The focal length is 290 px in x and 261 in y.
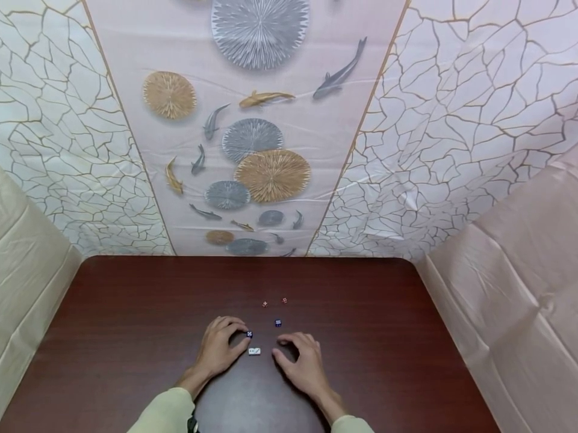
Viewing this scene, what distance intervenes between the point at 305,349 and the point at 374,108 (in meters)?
0.53

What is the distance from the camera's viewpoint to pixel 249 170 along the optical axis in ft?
1.85

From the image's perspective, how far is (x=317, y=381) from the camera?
1.924 ft

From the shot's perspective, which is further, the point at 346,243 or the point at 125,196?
the point at 346,243

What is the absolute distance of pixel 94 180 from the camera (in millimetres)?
569

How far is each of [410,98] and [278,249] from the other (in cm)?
53.6

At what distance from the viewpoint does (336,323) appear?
754mm

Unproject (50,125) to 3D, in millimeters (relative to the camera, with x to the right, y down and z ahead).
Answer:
(-417, -177, 466)

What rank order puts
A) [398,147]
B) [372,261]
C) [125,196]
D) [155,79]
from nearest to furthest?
[155,79] → [398,147] → [125,196] → [372,261]

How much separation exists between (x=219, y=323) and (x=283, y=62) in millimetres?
610

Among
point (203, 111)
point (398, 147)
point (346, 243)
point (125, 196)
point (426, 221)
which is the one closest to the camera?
point (203, 111)

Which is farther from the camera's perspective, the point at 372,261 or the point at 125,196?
the point at 372,261

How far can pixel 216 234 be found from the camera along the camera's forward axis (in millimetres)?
752

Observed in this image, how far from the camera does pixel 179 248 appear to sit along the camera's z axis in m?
0.82

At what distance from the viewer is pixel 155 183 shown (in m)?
0.59

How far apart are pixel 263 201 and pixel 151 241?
0.37 m

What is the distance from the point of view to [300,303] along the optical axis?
0.79 m

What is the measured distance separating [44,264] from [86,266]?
21.1 cm

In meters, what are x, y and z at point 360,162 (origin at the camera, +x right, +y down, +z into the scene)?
(0.136, -0.115, 0.578)

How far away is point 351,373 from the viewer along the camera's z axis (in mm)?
672

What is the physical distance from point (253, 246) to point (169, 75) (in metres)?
0.53

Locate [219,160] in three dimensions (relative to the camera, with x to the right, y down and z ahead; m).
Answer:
(-0.132, -0.117, 0.541)
